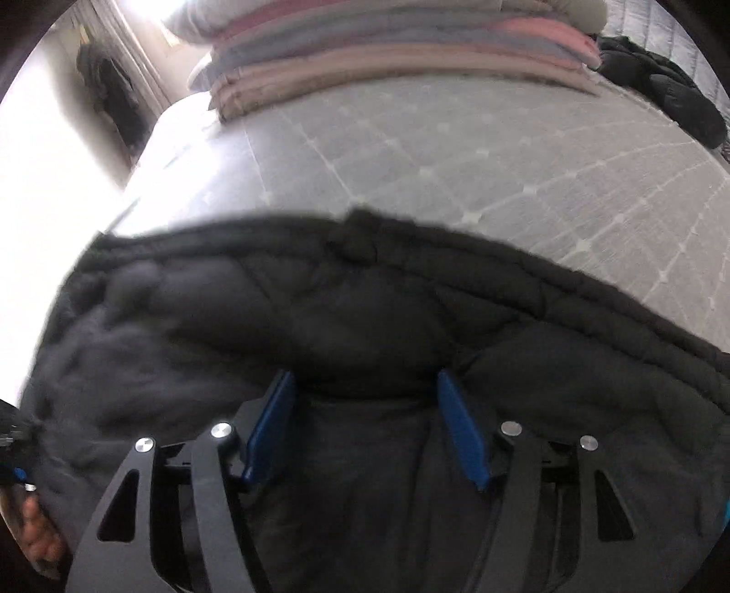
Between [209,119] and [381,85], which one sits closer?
[381,85]

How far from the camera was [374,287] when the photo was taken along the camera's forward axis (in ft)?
0.503

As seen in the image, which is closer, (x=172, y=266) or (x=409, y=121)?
(x=172, y=266)

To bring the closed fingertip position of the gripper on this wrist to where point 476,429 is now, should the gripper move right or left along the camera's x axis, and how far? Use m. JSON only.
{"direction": "right", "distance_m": 0.038}

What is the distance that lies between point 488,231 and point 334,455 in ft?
0.638

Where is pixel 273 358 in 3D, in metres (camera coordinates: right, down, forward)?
(-0.048, 0.028, 0.140)

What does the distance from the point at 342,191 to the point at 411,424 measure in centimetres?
23.1

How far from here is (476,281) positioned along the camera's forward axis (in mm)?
150

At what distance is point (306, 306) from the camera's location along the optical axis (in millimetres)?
151

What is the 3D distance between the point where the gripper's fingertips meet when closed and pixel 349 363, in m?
0.013

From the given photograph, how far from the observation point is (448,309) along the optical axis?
0.476ft

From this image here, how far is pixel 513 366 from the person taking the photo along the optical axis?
127 mm

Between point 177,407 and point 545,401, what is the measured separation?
196 mm

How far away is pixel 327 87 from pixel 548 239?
48.2 cm

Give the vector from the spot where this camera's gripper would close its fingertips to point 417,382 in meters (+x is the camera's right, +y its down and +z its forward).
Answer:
(0.025, 0.003, 0.009)

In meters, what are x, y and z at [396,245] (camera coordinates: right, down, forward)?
(0.019, -0.037, 0.170)

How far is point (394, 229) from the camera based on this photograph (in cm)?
17.5

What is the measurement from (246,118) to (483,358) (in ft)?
2.045

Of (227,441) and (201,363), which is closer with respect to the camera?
(227,441)

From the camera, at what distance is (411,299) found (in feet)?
0.485

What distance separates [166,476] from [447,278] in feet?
0.526

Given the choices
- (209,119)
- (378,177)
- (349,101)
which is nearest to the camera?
(378,177)

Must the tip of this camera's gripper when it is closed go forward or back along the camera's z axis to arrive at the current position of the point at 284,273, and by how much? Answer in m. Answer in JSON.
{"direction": "forward", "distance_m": 0.036}

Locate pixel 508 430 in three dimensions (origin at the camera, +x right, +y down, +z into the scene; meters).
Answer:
(0.049, 0.043, 0.080)

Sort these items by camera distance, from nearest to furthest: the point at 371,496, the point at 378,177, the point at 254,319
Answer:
the point at 371,496
the point at 254,319
the point at 378,177

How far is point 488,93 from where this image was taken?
0.343m

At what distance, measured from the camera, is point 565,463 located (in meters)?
0.063
